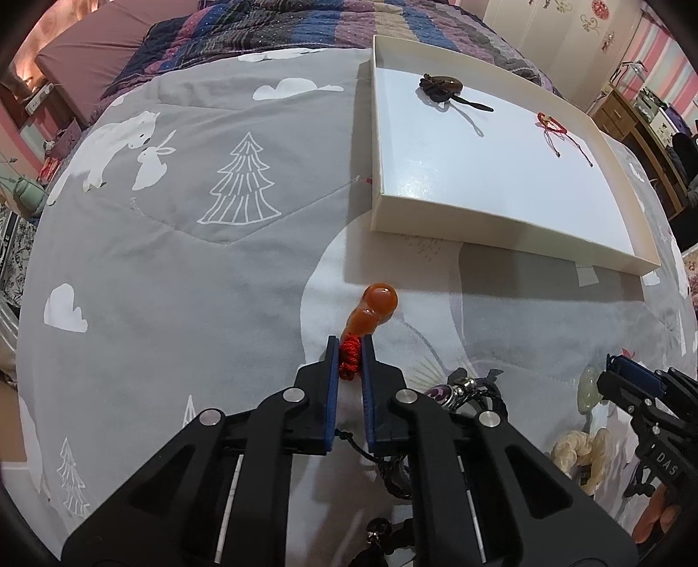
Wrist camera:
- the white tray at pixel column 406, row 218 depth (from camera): 13.3 cm
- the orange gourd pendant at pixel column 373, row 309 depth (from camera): 13.2 cm
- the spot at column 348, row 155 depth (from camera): 16.9 cm
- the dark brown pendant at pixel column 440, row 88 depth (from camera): 19.6 cm
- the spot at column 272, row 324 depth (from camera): 12.9 cm
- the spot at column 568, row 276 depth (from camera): 15.3 cm
